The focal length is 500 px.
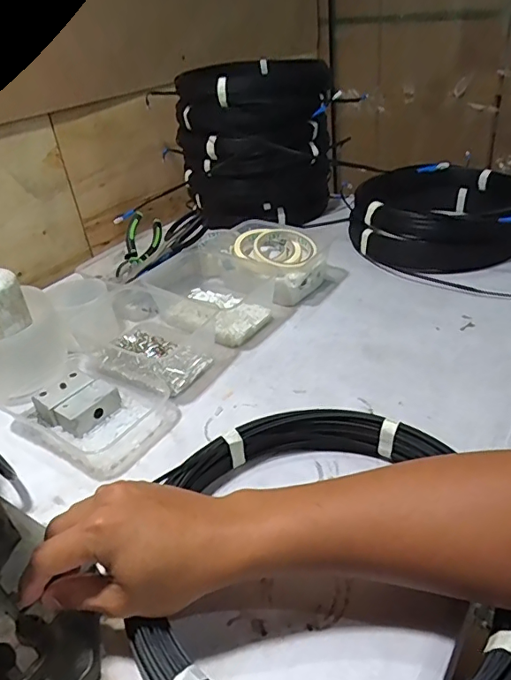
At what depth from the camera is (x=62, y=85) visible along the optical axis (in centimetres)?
88.7

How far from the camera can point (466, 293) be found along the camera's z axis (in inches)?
26.65

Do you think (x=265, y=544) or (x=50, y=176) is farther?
(x=50, y=176)

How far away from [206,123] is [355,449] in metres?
0.623

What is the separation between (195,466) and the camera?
0.434 meters

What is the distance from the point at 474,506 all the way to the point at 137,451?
33.8 centimetres

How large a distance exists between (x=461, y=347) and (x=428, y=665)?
14.31 inches

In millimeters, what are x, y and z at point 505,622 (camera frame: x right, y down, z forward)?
(149, 169, 297)

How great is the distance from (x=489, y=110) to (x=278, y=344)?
45.15 inches

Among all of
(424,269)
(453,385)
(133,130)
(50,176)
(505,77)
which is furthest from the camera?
(505,77)

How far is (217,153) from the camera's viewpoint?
86.3 centimetres

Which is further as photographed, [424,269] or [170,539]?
[424,269]

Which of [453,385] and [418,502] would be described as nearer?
[418,502]

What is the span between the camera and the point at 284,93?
79.4 centimetres

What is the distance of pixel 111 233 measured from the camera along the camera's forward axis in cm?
107.6

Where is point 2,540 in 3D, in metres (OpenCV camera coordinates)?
(-0.205, 0.162, 0.401)

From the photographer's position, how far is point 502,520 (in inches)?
11.12

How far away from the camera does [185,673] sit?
0.951 ft

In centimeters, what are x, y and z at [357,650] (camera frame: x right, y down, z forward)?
(6.7, 20.5, 32.7)

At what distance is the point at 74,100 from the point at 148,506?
0.855 meters

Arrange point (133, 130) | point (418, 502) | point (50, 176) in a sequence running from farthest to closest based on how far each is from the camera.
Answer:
1. point (133, 130)
2. point (50, 176)
3. point (418, 502)

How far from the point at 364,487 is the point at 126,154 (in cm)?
93.6

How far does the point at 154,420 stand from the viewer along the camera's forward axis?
54.7 cm
